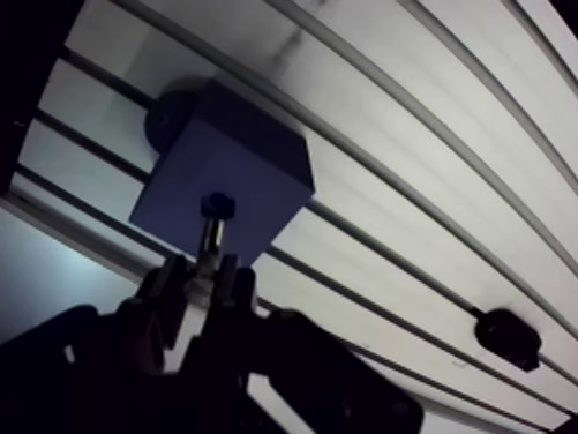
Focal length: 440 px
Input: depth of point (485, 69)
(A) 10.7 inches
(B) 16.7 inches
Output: (A) 10.7 inches
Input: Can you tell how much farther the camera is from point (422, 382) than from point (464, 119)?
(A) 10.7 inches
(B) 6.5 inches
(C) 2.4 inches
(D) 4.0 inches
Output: (B) 6.5 inches
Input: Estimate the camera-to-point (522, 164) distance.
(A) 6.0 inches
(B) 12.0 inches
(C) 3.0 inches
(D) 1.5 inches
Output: (B) 12.0 inches
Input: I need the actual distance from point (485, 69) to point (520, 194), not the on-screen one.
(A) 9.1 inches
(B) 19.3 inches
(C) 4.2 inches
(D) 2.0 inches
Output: (C) 4.2 inches
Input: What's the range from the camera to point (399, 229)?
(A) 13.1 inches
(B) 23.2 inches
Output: (A) 13.1 inches
